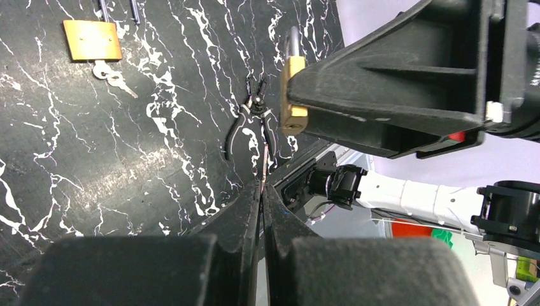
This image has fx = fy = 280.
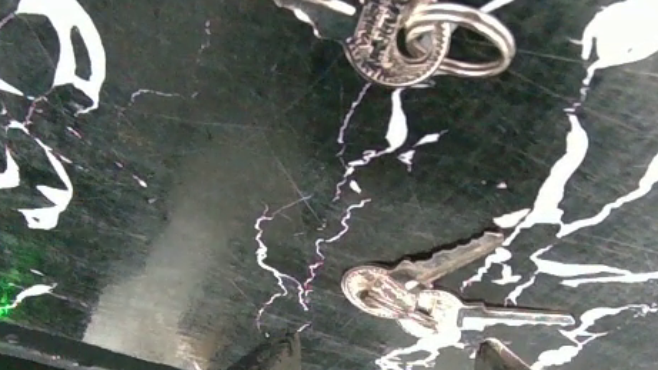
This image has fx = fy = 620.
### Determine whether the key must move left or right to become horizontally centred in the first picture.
Right

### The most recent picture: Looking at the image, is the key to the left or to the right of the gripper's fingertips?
Right

